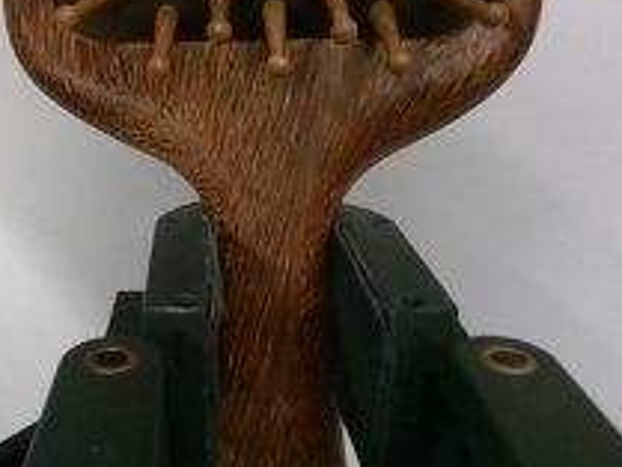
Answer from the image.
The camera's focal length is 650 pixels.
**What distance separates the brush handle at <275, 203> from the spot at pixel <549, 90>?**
About 5.7 inches.

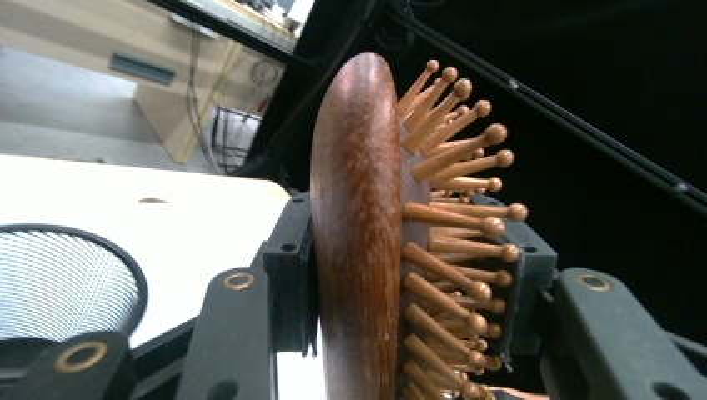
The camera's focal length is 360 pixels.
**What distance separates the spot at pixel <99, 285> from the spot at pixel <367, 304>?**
About 7.9 inches.

